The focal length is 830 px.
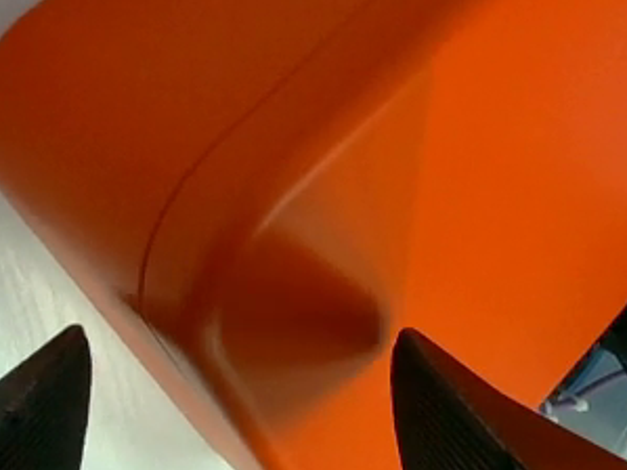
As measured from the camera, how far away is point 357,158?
4.48 inches

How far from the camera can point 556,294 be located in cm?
20.9

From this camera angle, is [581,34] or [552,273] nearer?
[581,34]

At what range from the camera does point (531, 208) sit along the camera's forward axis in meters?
0.168

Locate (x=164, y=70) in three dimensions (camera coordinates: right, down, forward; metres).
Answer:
(-0.022, -0.024, 0.121)

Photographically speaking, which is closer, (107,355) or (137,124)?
(137,124)

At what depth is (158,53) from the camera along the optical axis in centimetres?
12.3

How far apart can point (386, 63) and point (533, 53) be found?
3.5 centimetres

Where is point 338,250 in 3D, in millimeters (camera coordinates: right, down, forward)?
(4, 2, 122)

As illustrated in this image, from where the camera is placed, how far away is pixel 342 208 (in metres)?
0.117

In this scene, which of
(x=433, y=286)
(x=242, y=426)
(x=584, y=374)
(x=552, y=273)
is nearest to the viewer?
(x=242, y=426)

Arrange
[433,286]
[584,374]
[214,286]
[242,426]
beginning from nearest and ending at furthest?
[214,286] → [242,426] → [433,286] → [584,374]

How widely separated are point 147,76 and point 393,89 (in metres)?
0.036

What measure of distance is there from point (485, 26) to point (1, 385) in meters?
0.086

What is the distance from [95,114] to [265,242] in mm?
34

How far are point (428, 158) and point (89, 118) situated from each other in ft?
0.170

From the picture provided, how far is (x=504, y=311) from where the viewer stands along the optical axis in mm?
186

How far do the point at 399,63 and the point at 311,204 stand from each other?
2.3 cm

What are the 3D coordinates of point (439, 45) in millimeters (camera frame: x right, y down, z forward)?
(17, -26, 116)

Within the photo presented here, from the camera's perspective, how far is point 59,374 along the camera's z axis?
118 mm

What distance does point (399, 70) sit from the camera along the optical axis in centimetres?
11.4

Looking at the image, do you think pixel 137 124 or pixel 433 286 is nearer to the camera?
pixel 137 124

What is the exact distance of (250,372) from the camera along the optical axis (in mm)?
120
